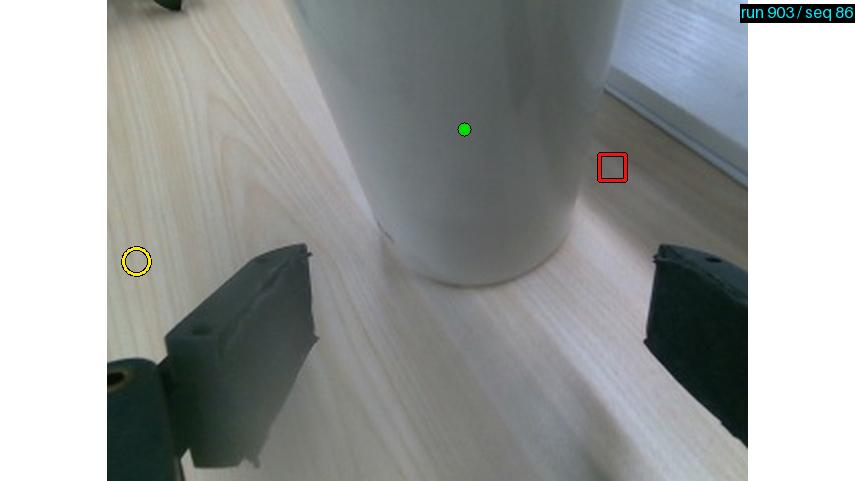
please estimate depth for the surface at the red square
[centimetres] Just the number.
17.9
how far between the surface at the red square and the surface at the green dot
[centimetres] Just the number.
10.4
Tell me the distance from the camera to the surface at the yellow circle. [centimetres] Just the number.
18.9
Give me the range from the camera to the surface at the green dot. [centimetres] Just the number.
10.1
